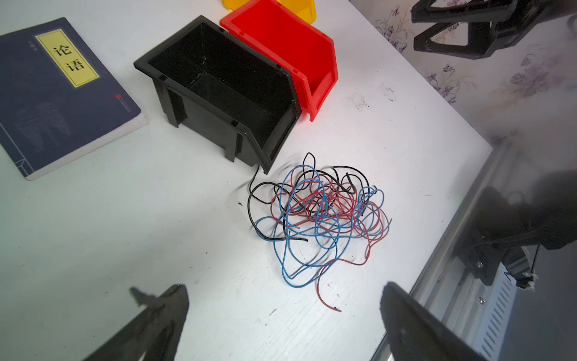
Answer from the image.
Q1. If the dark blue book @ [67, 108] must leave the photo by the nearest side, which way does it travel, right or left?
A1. Left.

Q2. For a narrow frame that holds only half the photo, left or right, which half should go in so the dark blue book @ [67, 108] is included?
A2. Left.

